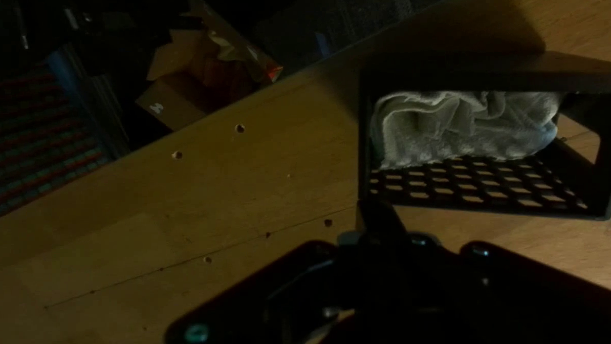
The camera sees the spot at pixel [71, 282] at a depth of 20.6 inches.
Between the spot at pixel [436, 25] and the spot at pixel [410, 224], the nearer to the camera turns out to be the spot at pixel [436, 25].
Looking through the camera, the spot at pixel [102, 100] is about 55.3 inches away.
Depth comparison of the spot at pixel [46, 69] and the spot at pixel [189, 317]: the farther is the spot at pixel [46, 69].
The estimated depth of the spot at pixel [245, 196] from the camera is 16.0 inches.
